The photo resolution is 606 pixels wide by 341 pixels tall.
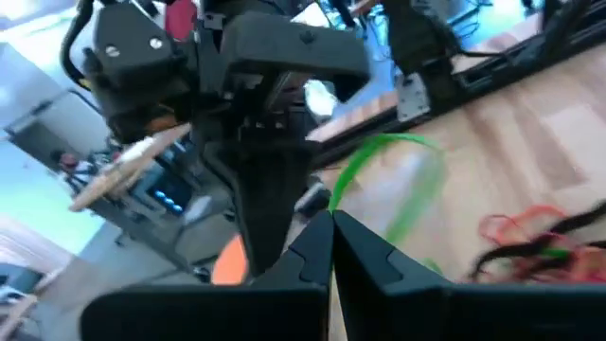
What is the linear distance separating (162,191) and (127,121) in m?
3.508

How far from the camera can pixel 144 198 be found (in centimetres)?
331.6

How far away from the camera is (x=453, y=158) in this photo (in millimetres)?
435

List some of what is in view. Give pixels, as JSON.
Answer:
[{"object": "green rubber band", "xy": [393, 180]}]

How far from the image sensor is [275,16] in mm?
104

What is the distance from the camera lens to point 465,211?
36.1 centimetres

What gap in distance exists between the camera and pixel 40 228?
4.048 m

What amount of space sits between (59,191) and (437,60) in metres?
5.240

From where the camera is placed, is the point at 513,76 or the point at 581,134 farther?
the point at 513,76

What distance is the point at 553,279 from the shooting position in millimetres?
255

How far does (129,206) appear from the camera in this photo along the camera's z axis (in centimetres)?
320.6

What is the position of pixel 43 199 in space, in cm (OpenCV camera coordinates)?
(-355.2, 35.6, 411.4)

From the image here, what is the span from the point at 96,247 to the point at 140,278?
207.6cm

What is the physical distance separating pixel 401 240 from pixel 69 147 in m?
4.673

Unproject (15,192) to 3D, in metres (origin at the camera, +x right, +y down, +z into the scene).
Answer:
(-3.760, 0.255, 3.945)

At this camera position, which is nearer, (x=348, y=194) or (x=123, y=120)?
(x=123, y=120)

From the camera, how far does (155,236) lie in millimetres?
1991

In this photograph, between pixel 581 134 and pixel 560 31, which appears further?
pixel 560 31
